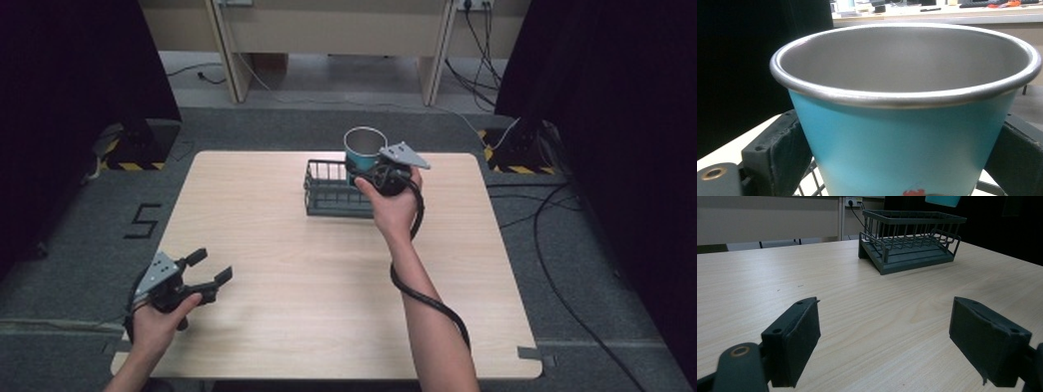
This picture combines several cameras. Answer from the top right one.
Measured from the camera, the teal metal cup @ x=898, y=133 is 48mm away.
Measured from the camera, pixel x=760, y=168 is 65mm away.
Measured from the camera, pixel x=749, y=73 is 1029mm away.
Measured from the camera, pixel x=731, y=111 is 969mm away.
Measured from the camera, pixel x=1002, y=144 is 77mm away.
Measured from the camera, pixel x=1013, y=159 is 73mm away.
